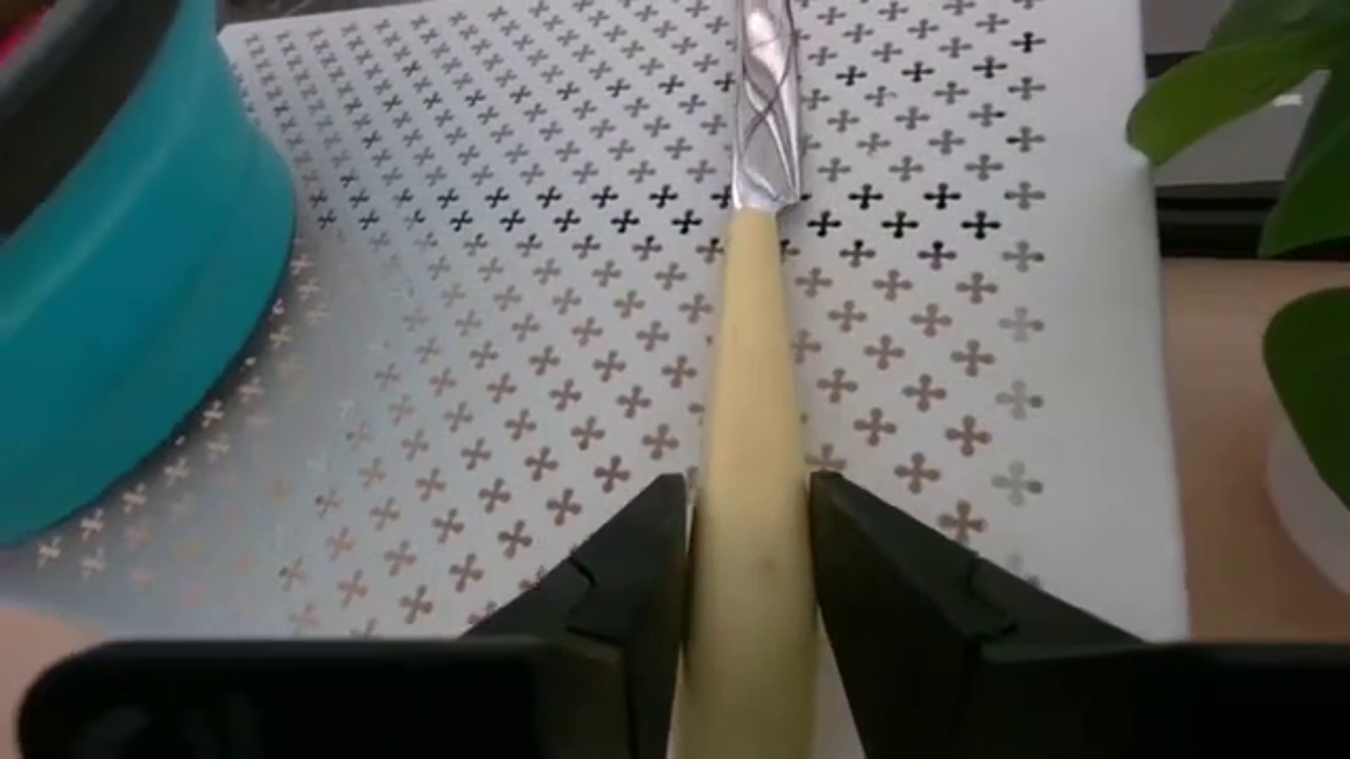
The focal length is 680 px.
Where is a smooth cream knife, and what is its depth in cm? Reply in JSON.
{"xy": [747, 696], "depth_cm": 9.5}
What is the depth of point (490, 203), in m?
0.181
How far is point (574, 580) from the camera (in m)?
0.068
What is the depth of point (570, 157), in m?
0.182
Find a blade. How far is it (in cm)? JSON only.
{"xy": [766, 148], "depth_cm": 15.9}
